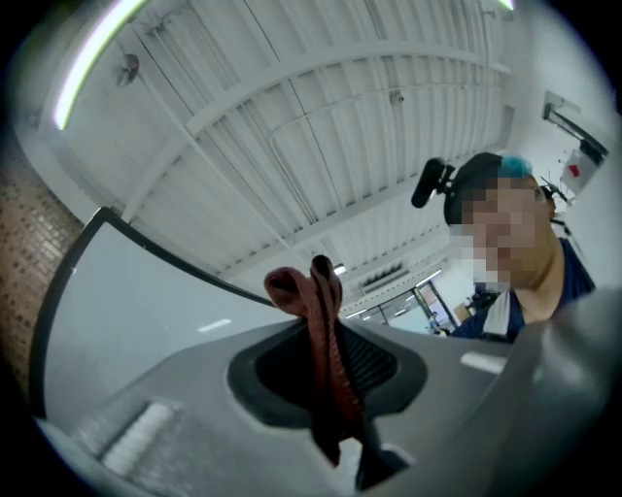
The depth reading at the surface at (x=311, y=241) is 1.7m.
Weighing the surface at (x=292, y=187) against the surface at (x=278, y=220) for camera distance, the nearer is the surface at (x=292, y=187).
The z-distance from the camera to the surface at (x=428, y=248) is 3.2m.
